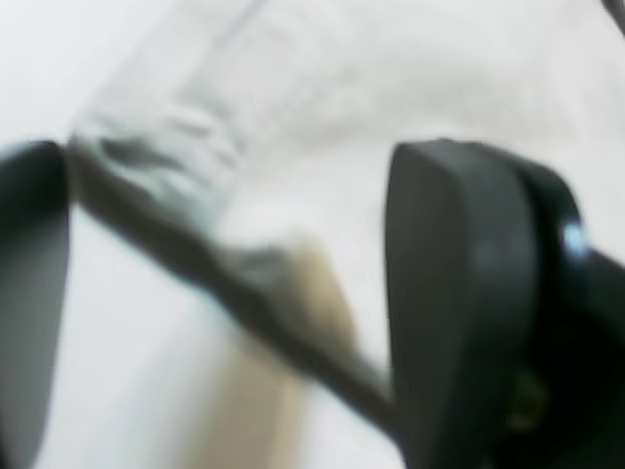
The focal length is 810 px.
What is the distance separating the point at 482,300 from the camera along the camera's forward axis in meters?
0.084

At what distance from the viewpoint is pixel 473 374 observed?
87 mm

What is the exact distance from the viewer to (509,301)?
0.274 ft

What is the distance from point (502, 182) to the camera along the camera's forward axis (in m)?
0.088

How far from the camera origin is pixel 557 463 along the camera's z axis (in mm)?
89

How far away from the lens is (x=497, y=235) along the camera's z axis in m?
0.084
